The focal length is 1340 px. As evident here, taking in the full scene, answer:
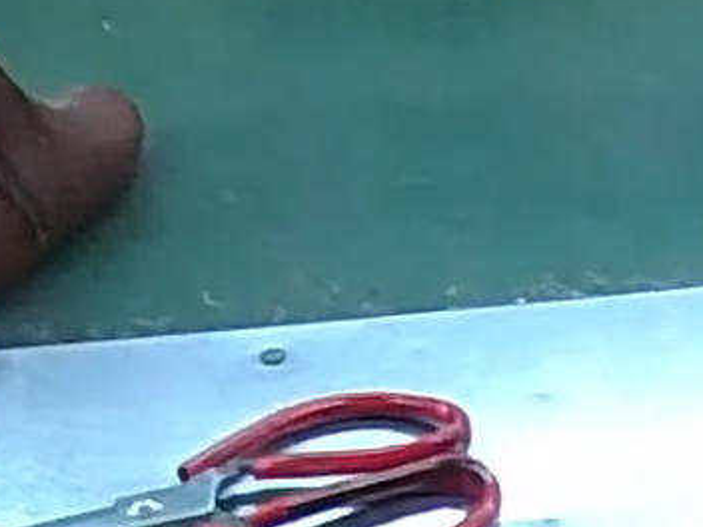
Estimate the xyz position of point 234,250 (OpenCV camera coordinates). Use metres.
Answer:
(-0.060, -0.006, 0.719)

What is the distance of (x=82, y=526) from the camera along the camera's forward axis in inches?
18.64

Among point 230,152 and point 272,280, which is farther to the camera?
point 230,152

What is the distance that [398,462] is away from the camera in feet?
1.633

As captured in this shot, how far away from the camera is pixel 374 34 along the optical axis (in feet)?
3.535

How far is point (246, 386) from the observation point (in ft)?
1.847

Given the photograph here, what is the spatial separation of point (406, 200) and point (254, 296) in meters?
0.130

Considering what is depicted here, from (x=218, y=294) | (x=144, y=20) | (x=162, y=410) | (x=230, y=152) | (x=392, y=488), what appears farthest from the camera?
(x=144, y=20)

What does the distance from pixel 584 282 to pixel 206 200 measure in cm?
21.8

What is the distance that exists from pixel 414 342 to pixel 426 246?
12.9 cm

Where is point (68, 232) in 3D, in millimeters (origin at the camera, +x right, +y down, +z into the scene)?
(-143, -15, 714)

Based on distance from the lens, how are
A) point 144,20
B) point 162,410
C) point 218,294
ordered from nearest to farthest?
1. point 162,410
2. point 218,294
3. point 144,20

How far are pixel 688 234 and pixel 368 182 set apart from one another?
0.636 feet

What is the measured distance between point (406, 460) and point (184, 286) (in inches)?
9.02

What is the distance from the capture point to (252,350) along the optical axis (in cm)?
58.0

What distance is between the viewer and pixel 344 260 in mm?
693

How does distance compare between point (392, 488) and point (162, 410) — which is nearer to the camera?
point (392, 488)

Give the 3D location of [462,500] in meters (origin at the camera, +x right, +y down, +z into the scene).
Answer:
(0.041, 0.088, 0.490)

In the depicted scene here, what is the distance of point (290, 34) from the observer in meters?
1.067

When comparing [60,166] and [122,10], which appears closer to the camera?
[60,166]

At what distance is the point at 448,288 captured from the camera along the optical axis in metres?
0.683

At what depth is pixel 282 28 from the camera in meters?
1.075

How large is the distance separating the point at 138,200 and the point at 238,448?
0.284m
